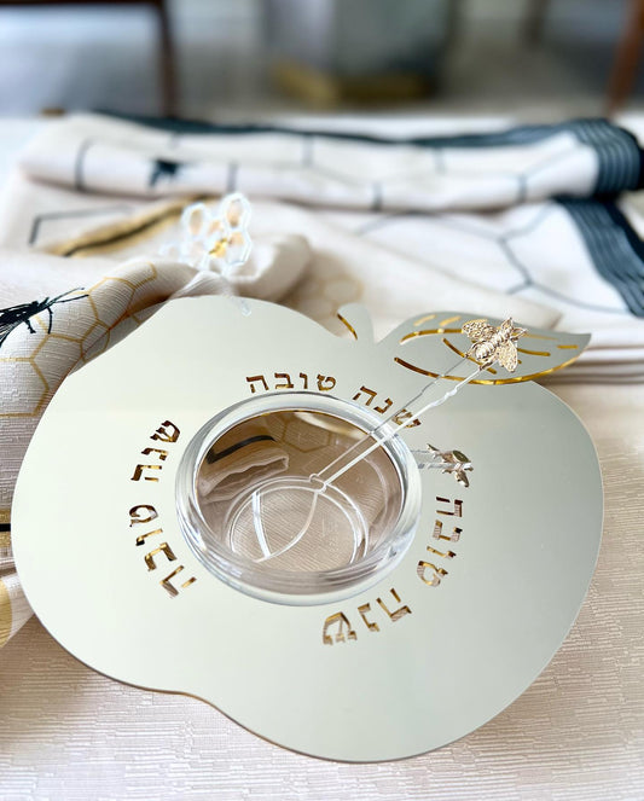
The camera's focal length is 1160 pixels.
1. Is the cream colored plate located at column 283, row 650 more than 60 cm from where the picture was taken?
no
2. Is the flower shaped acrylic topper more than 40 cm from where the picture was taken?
yes
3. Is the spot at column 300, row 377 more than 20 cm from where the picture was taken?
yes
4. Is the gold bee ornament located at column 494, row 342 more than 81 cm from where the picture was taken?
no
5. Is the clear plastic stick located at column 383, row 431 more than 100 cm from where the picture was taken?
no
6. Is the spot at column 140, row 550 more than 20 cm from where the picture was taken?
yes
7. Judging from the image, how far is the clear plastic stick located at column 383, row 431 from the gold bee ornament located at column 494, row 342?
6.6 cm
